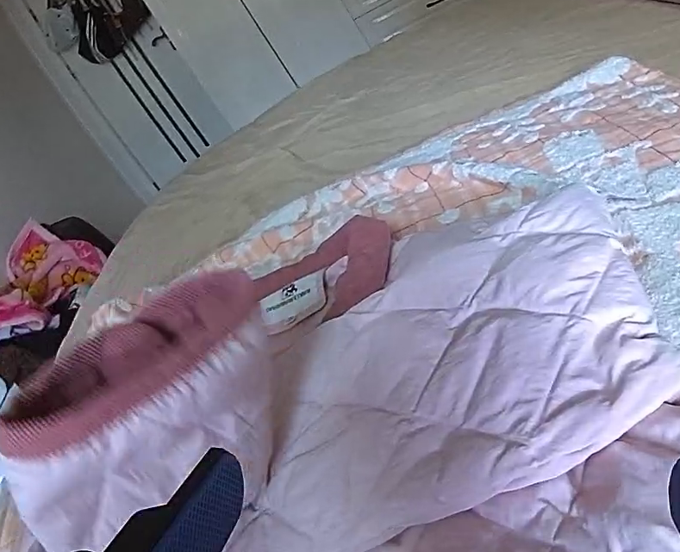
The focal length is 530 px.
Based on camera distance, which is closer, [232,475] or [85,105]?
[232,475]

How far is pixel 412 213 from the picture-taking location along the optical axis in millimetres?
555

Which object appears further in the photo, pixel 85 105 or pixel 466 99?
pixel 85 105

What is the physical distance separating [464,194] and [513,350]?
0.938 feet

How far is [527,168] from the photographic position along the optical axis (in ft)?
1.59

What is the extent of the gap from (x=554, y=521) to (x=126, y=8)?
3280 millimetres

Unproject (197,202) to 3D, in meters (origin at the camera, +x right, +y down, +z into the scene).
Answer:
(-0.334, -0.169, 1.194)

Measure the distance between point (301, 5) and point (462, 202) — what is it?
86.64 inches

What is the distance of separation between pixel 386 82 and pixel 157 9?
183.1 centimetres

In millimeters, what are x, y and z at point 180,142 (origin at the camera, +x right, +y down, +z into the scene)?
(-1047, -847, 3221)

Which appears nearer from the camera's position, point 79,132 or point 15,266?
point 15,266

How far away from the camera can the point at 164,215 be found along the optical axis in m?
1.33

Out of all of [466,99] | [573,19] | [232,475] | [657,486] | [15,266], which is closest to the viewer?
[232,475]

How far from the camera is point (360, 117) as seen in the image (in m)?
0.98

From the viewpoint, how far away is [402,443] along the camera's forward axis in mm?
269

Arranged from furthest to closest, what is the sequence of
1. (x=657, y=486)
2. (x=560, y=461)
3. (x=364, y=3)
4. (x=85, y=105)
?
(x=85, y=105) > (x=364, y=3) > (x=560, y=461) > (x=657, y=486)

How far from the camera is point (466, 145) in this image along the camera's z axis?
1.988 ft

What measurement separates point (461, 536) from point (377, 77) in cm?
112.9

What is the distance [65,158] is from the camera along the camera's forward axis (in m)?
2.86

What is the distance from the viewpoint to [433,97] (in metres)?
0.85

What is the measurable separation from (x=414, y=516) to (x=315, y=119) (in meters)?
1.05

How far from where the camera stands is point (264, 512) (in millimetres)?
284

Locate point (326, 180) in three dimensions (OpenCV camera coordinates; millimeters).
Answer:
(-24, -145, 798)
